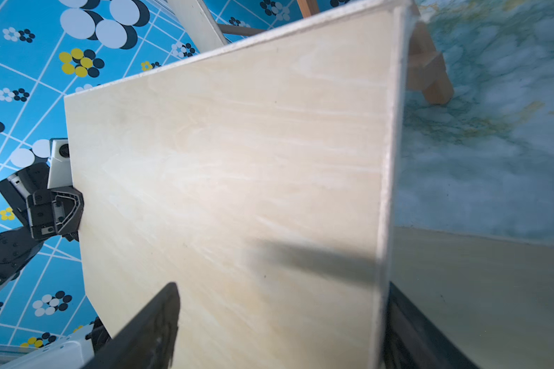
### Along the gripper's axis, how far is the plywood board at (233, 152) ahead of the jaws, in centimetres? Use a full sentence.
Measured along the approach axis, the fingertips are short of the plywood board at (233, 152) by 3.6 centimetres.

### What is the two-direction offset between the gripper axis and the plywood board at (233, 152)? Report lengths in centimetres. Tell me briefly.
Move the gripper 1.7 centimetres left and 4.2 centimetres up.

